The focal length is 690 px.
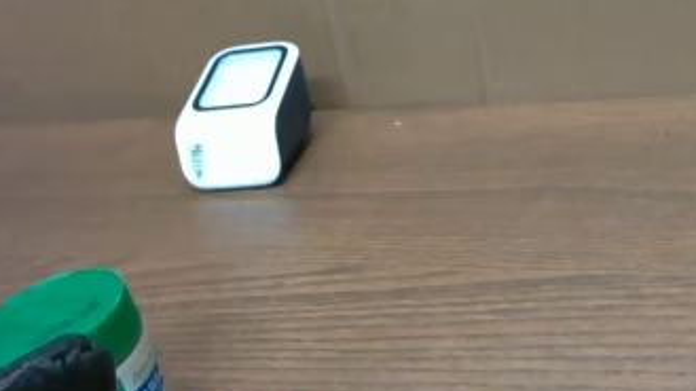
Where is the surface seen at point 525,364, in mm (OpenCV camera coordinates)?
(91, 87, 352)

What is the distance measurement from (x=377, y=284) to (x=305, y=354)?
0.07 metres

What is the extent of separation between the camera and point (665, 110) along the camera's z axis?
55.3 cm

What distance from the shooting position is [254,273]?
1.606ft

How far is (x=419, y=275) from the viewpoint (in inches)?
17.32

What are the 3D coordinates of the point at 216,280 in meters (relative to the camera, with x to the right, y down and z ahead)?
(-0.086, 0.056, 0.493)

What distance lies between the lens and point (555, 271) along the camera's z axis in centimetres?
41.0

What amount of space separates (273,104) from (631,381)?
36.4cm

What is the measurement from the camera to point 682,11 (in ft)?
1.75

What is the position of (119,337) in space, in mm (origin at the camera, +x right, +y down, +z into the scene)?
(-98, 61, 330)

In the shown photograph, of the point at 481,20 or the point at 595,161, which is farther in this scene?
the point at 481,20

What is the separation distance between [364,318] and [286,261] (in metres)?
0.10

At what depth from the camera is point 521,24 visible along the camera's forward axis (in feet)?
1.97

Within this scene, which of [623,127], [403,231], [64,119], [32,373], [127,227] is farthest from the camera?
[64,119]

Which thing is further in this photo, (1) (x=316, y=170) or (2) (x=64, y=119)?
(2) (x=64, y=119)

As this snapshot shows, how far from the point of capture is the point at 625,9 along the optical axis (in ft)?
1.82

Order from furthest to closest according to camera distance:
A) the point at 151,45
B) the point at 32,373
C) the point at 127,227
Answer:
1. the point at 151,45
2. the point at 127,227
3. the point at 32,373

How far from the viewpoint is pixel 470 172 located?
540 millimetres

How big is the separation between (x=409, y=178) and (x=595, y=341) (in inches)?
9.21

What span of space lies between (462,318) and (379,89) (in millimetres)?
351

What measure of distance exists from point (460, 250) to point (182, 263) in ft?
0.66

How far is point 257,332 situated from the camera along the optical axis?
0.43 meters

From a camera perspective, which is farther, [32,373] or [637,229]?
[637,229]
